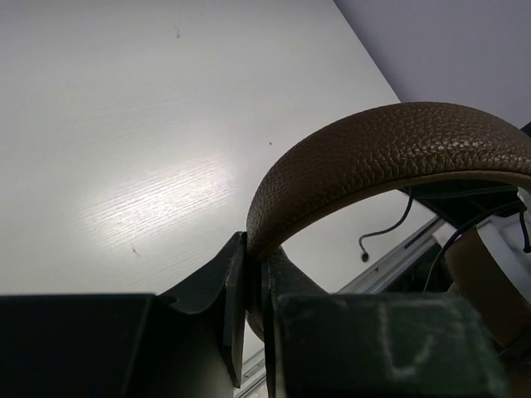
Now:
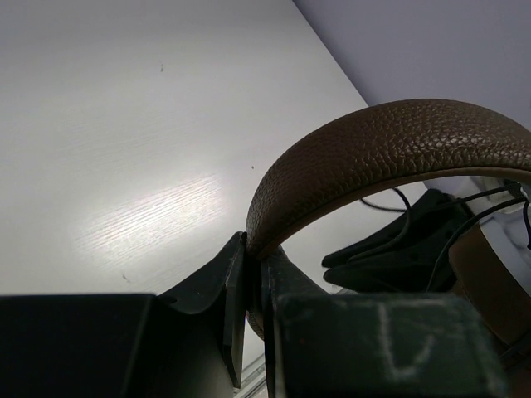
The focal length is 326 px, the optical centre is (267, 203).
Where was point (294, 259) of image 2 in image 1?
[311, 241]
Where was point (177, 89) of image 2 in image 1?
[192, 57]
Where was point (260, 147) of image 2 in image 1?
[277, 122]
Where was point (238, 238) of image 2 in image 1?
on the gripper
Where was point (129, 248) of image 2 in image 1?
[139, 220]
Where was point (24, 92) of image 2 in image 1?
[31, 51]
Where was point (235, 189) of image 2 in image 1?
[251, 165]
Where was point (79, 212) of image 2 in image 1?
[87, 181]
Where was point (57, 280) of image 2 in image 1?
[64, 251]
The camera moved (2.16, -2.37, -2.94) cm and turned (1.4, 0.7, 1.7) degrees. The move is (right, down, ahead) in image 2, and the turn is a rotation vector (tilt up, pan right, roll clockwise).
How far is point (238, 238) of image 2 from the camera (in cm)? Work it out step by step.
In image 1: it moves with the camera, so can't triangulate
Depth ~ 13.3 cm
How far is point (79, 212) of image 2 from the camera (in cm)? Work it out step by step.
In image 1: (87, 181)
Lens distortion: small
With the camera's turn undone = (87, 181) rotated by (-1.4, -0.7, -1.7) degrees = (82, 194)
Shift in y = 194 - 212 = -18 px
Pixels from centre = 194 - 203 = -9 px
Depth = (focal length * move down - pixels from centre * move ahead) / shift = (326 * (-2.37) - (-9) * (-2.94)) / (-18) = (-772.62 - 26.46) / (-18) = -799.08 / (-18) = 44.4 cm
